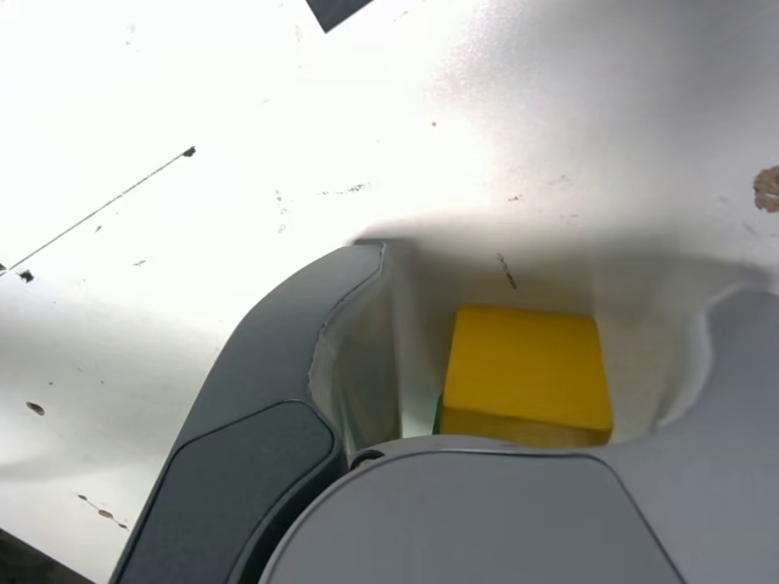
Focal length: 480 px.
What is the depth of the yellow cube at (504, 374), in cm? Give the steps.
Actual size ≈ 3.8 cm
Opposite edges: (447, 368), (607, 386)
Size in the image = √((607 - 447)² + (386 - 368)²) = 161 px
Depth = focal length × actual size / size in the image = 480 × 3.8 / 161 = 11.3 cm
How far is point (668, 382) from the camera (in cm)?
14.6
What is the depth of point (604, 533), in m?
0.051
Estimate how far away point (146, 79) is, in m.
0.122
